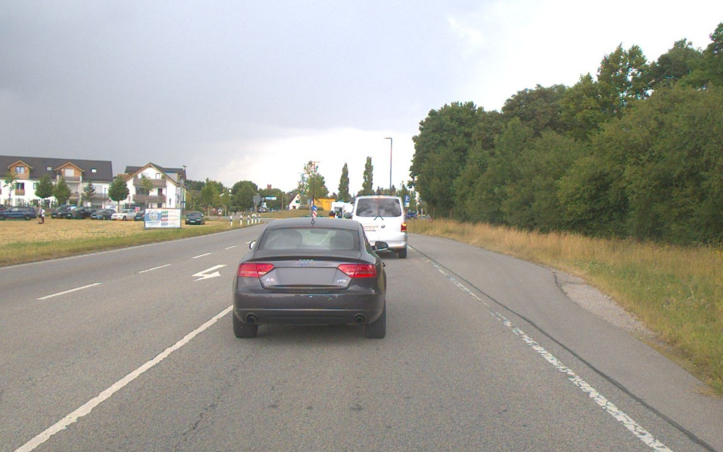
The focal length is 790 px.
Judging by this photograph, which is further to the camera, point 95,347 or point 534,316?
point 534,316

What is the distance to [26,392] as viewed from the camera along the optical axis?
21.9 feet

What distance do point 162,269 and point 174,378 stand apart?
1403 centimetres

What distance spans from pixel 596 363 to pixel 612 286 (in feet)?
31.3

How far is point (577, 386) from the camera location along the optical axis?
6959 millimetres

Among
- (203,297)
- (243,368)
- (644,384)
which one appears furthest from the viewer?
(203,297)

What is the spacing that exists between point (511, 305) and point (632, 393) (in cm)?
636

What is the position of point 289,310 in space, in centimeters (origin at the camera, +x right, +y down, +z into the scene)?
(-76, 87, 851)

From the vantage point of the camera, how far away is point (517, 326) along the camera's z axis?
34.7 ft

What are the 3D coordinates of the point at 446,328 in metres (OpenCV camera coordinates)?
(1.13, 1.29, 10.45)

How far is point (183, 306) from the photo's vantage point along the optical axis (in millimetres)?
12836

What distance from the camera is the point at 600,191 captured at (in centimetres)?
3812

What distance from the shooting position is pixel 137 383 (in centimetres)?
712

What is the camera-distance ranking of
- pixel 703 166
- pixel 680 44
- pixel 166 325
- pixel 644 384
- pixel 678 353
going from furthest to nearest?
pixel 680 44
pixel 703 166
pixel 166 325
pixel 678 353
pixel 644 384

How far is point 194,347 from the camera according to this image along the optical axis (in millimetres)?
8966

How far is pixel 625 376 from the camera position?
7.49 metres

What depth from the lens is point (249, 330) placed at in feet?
30.1

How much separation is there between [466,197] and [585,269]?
41.4 metres

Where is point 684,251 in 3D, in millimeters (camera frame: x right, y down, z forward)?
(11154, 863, 26901)

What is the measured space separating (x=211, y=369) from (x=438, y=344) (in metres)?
2.72

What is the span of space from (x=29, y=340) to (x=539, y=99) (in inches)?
2654

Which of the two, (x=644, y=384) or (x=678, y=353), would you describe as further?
(x=678, y=353)

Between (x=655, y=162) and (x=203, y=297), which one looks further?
(x=655, y=162)
